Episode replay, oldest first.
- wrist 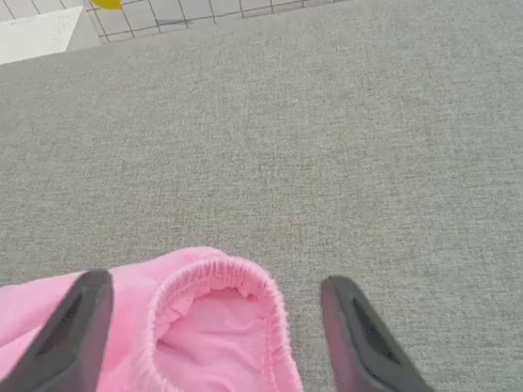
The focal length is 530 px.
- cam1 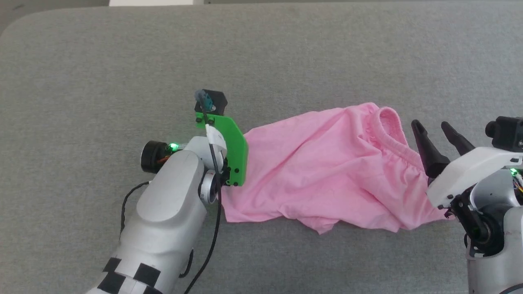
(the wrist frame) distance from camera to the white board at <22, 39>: 85 cm
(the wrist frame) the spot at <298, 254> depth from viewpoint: 23 cm
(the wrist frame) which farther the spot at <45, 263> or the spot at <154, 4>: the spot at <154, 4>
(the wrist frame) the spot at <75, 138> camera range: 31 cm
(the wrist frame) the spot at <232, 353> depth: 19 cm
